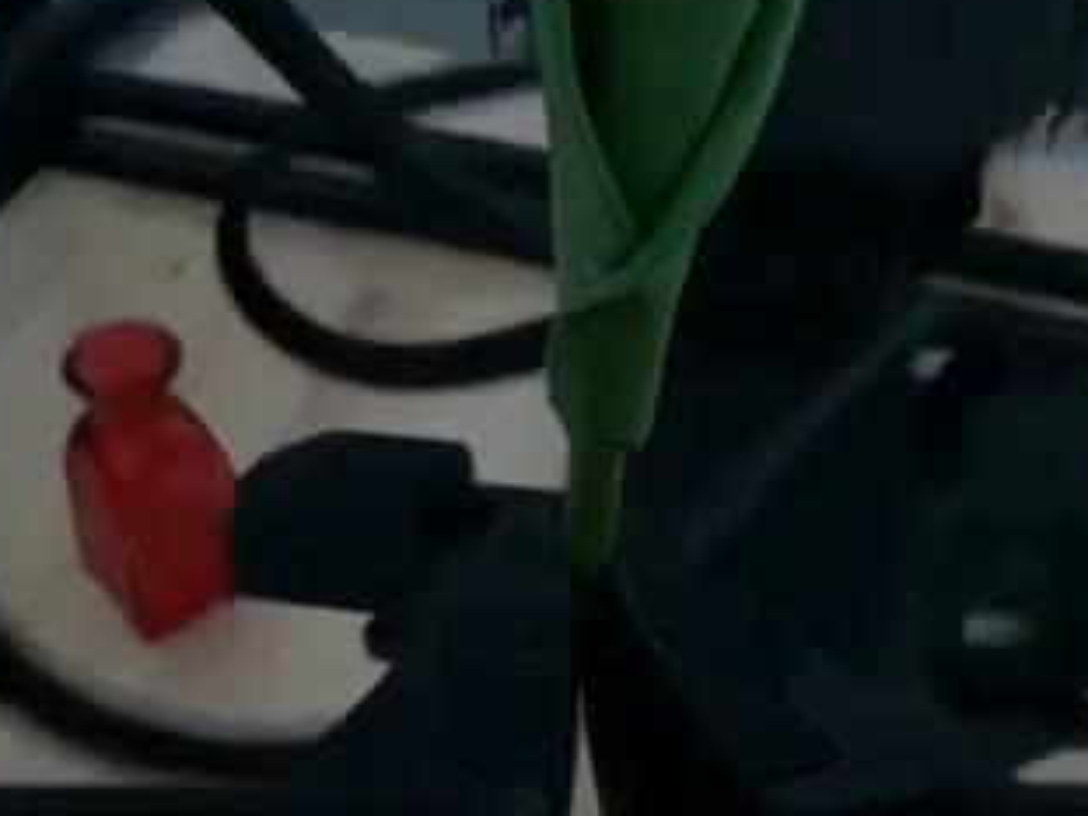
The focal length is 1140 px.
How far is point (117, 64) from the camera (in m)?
0.651
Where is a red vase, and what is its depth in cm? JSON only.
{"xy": [145, 481], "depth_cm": 37.2}
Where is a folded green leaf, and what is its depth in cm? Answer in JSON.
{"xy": [687, 8], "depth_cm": 7.9}
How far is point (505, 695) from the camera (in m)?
0.068
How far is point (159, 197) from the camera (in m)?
0.586
